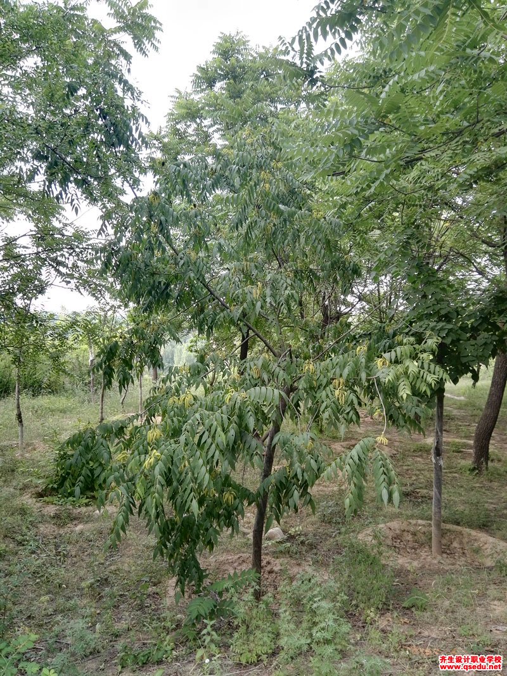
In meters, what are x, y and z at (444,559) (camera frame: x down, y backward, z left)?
(2.49, -4.80, -2.15)

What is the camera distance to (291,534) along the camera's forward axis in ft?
18.1

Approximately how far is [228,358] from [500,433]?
34.1 ft

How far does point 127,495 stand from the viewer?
8.32ft

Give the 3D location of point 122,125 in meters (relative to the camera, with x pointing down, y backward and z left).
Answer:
(-2.57, -5.18, 1.59)

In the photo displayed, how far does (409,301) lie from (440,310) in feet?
1.16

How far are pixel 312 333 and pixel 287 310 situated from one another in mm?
611

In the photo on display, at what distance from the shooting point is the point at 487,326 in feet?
13.0

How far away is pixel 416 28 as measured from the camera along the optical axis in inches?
82.5

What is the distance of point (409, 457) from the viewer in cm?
910

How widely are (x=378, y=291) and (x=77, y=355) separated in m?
9.33

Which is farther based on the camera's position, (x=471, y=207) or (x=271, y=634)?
(x=471, y=207)

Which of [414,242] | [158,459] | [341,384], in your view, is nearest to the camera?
[158,459]

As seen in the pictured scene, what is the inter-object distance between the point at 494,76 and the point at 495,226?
265cm

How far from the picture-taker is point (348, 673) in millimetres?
2838

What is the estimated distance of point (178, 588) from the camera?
14.6 ft

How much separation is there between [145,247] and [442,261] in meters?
3.93

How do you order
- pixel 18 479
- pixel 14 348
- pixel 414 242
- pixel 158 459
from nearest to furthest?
1. pixel 158 459
2. pixel 414 242
3. pixel 14 348
4. pixel 18 479

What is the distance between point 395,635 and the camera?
3.35m

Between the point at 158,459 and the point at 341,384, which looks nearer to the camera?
the point at 158,459

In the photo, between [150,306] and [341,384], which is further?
[150,306]

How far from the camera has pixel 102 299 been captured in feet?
21.8

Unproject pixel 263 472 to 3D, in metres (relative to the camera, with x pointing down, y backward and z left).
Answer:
(1.17, -3.70, -0.09)
